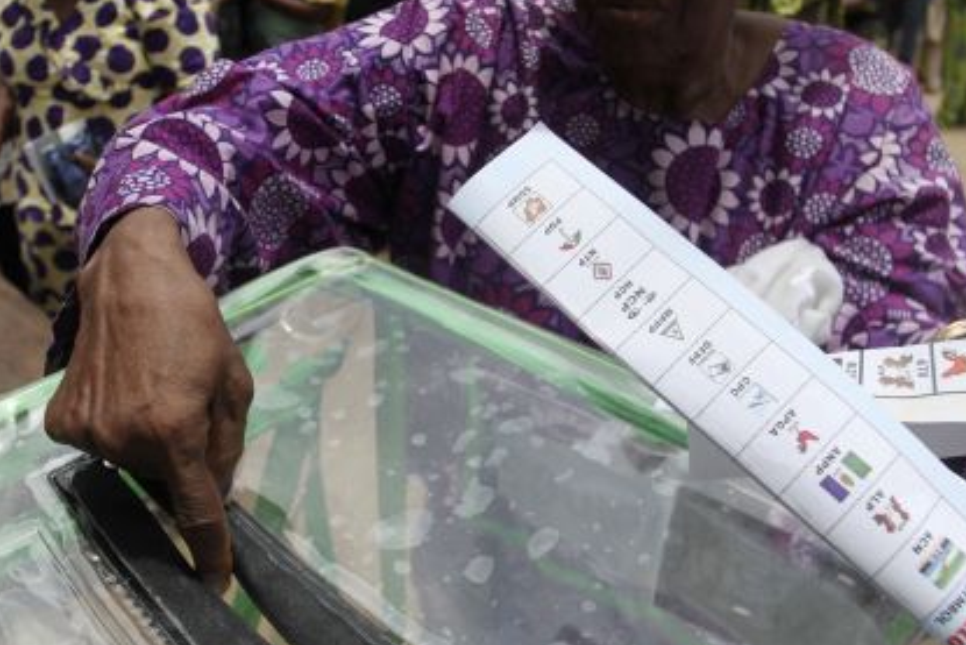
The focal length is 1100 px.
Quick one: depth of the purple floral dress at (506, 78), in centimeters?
76.2 centimeters
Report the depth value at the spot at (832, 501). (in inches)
14.6 inches
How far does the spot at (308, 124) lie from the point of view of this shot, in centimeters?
72.4 centimeters
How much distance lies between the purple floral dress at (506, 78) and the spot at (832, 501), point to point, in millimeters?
448 millimeters
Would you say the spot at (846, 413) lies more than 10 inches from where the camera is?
Yes
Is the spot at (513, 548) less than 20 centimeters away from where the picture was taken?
No
